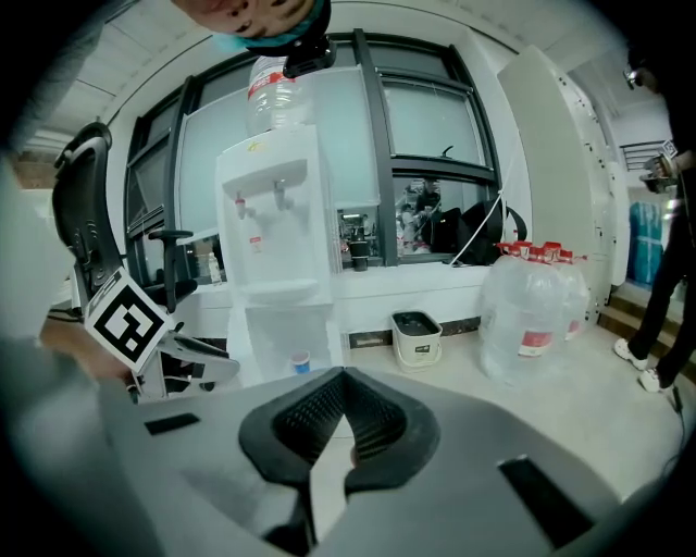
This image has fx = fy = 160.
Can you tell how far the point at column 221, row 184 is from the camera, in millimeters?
~334 millimeters
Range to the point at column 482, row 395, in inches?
~16.9 inches
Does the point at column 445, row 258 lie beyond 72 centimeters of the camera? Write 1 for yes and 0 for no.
1
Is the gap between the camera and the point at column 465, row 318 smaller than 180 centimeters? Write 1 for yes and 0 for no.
1
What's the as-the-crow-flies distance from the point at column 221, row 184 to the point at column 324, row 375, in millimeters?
~511 millimeters
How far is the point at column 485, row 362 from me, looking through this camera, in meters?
~0.534 meters
